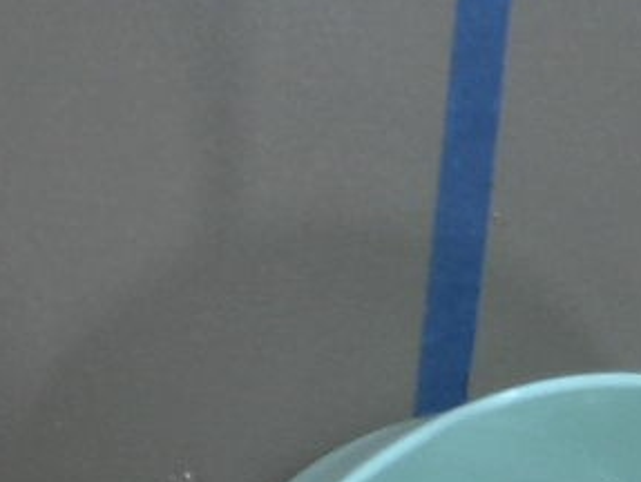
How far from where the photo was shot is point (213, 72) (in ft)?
0.550

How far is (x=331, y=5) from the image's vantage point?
174 millimetres

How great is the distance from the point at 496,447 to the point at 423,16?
0.072 metres

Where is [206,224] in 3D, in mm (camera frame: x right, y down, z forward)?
(-18, -3, 166)

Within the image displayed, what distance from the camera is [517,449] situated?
17.4 centimetres

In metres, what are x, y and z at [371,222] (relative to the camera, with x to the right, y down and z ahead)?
(0.008, -0.003, 0.175)

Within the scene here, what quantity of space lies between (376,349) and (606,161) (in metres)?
0.053

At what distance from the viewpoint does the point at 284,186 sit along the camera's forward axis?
0.560 ft

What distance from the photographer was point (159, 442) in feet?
0.532

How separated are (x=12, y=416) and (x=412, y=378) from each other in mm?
67

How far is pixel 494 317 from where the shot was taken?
7.15 inches

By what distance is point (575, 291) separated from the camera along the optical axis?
186mm

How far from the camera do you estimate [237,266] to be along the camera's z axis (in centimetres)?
16.7

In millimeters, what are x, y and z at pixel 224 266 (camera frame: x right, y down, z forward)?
(-15, 4, 167)

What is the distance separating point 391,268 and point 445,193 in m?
0.016

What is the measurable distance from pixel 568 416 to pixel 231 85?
7.3cm

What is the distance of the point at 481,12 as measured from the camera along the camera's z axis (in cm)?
18.3

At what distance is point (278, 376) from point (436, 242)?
0.035 meters
